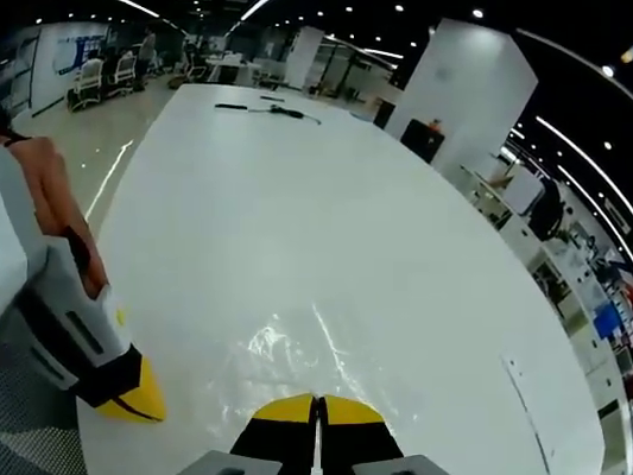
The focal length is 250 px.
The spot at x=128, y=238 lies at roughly 0.26m from the camera.
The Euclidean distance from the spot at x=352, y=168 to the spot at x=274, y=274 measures 0.47m.
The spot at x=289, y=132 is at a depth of 0.75m.
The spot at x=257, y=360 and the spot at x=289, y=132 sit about 0.70m from each other.
